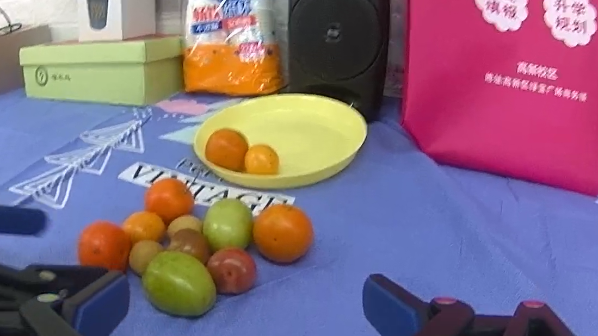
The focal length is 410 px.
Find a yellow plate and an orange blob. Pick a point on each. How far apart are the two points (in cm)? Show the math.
Yellow plate: pixel (316, 135), depth ≈ 46.0 cm
Orange blob: pixel (283, 228), depth ≈ 27.3 cm
Difference in the image plane ≈ 10.1 cm
Depth difference = 46.0 - 27.3 = 18.7 cm
Distance = √(difference in the image plane² + depth difference²) = √(10.1² + 18.7²) = 21.3 cm
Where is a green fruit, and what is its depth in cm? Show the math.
Position in the image: (178, 285)
Opposite edges: (142, 276), (216, 291)
Size in the image = √((216 - 142)² + (291 - 276)²) = 76 px
Real size ≈ 4.7 cm
Distance = focal length × real size / size in the image = 410 × 4.7 / 76 = 25.4 cm
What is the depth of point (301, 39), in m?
0.488
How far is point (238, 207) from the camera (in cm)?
30.0
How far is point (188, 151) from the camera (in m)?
0.445
